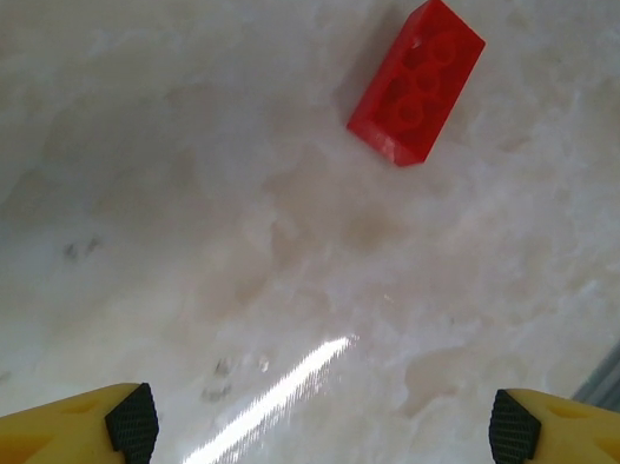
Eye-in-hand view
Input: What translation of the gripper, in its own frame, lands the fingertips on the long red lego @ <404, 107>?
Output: Right 3.3cm, then up 3.8cm, then forward 12.3cm
